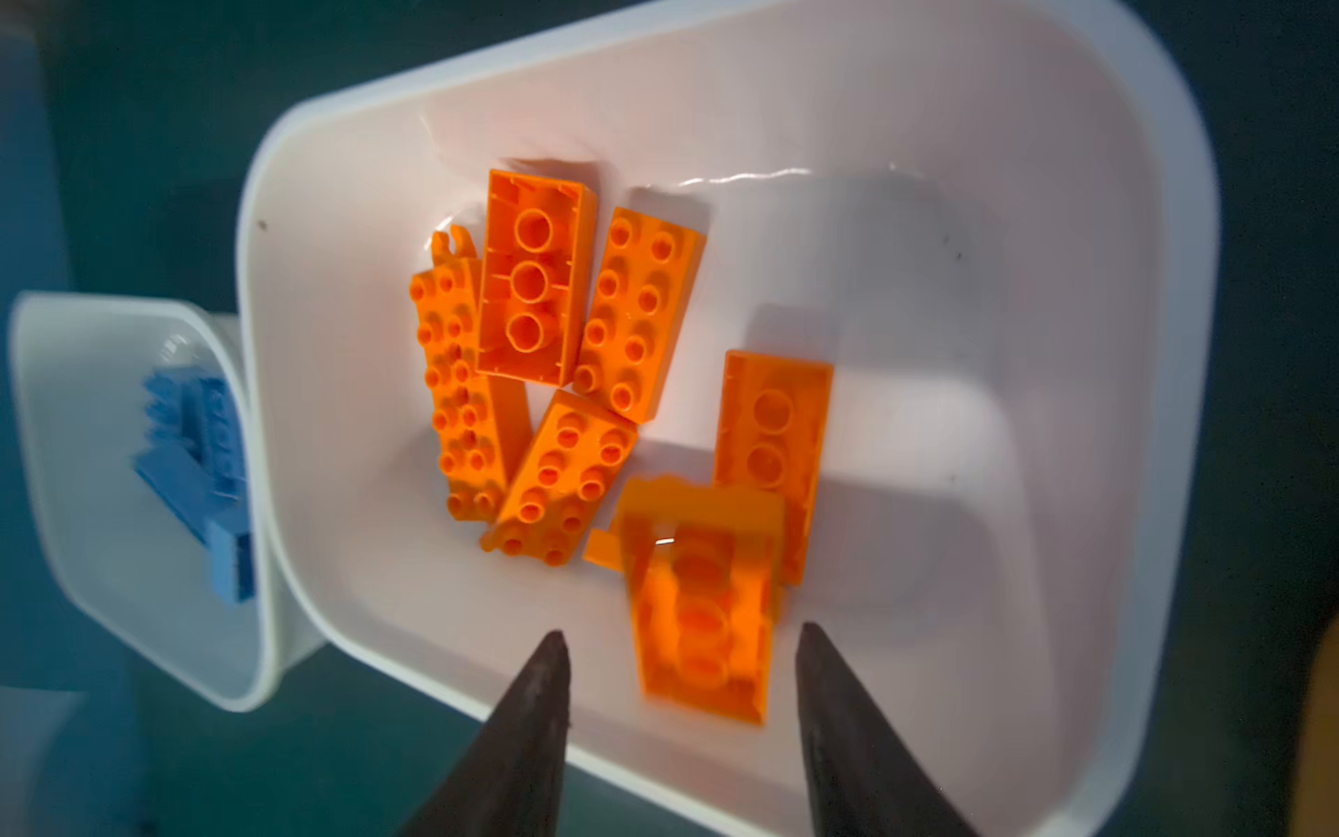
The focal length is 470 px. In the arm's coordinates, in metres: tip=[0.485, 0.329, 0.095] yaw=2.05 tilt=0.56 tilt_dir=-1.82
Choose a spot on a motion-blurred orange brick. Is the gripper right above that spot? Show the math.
Motion-blurred orange brick: at (699, 616)
Where the gripper would land: (715, 604)
Error right in the picture ≈ -0.004 m
Error up in the picture ≈ -0.004 m
Picture right, in the arm's axes = (cos(yaw), sin(yaw)) = (cos(2.05), sin(2.05)) = (-0.461, 0.887)
Picture up, in the arm's axes = (-sin(yaw), cos(yaw)) = (-0.887, -0.461)
Move = error right · picture right + error up · picture up = -0.004 · (-0.461, 0.887) + (-0.004) · (-0.887, -0.461) = (0.005, -0.002) m
New position = tip + move = (0.485, 0.329) + (0.005, -0.002) = (0.490, 0.327) m
Distance to move = √(0.005² + (-0.002)²) = 0.005 m
Lined up (within 0.02 m)? 0.005 < 0.02, so yes
